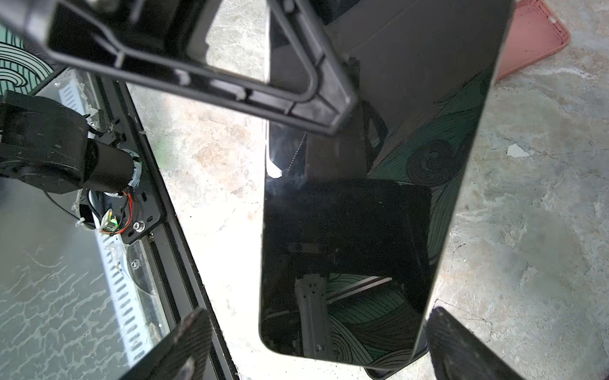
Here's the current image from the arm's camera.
In the real scene, the reddish case at [532, 36] and point [595, 226] are separated by 209 mm, point to point.
Point [59, 139] and point [557, 172] are 529 mm apart.
Seen from the camera, the reddish case at [532, 36] lies at a depth of 265 mm.
